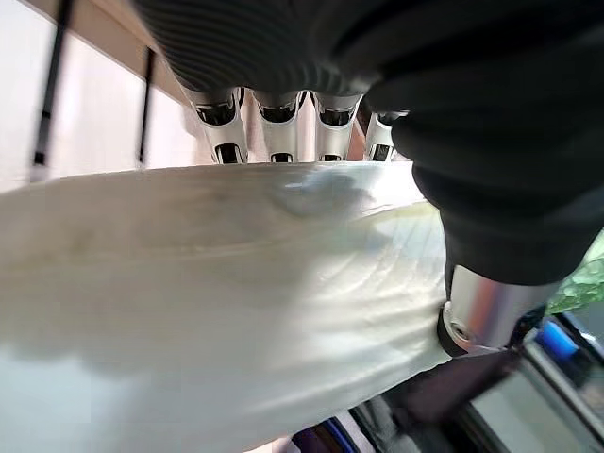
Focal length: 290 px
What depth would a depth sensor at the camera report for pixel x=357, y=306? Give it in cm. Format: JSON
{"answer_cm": 9}
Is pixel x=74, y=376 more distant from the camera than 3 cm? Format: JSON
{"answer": true}
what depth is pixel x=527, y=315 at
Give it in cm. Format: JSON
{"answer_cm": 7}
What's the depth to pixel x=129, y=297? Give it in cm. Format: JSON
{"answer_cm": 8}
